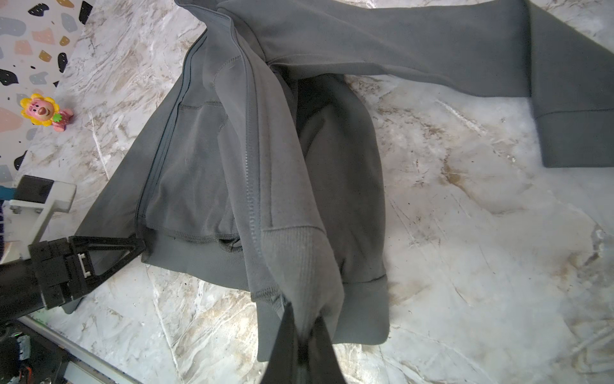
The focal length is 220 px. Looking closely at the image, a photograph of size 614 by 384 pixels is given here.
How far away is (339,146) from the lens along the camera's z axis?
11.14 inches

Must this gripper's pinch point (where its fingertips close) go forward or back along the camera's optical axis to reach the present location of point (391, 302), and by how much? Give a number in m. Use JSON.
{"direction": "forward", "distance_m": 0.145}

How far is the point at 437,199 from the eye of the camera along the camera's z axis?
0.251 metres

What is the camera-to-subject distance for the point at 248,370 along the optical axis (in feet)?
0.854

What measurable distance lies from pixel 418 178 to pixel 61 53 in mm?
883

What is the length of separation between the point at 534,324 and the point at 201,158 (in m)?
0.439

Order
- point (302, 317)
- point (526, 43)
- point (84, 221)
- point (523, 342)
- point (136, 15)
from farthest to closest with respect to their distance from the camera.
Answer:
1. point (136, 15)
2. point (84, 221)
3. point (526, 43)
4. point (523, 342)
5. point (302, 317)

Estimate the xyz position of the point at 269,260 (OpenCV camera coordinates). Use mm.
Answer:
(-14, 29, 93)

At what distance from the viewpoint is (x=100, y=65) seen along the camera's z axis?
0.483 m

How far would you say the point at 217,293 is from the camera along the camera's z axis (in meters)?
0.292

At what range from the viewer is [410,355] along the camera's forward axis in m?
0.224

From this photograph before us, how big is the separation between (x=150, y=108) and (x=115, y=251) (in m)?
0.255

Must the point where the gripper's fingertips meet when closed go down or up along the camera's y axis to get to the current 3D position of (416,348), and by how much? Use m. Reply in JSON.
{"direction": "down", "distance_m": 0.105}

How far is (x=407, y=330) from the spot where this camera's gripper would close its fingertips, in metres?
0.199

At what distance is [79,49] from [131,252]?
21.70 inches

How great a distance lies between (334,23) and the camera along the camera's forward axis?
1.026ft

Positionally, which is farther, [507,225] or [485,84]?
[485,84]

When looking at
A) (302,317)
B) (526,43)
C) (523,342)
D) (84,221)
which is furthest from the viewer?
(84,221)

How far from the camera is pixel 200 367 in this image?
0.275 metres

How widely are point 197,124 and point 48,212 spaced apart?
0.206 metres

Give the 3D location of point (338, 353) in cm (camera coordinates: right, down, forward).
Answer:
(4.1, 17.1, 24.0)

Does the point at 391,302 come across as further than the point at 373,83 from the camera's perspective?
No

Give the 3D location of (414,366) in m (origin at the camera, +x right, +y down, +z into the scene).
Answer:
(0.117, 0.171, 0.221)

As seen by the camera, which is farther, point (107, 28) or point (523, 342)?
point (107, 28)

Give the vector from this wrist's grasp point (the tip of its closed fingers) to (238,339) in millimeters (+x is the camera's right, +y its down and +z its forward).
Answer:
(-79, 126, 177)

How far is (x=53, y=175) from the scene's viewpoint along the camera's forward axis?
0.438 metres
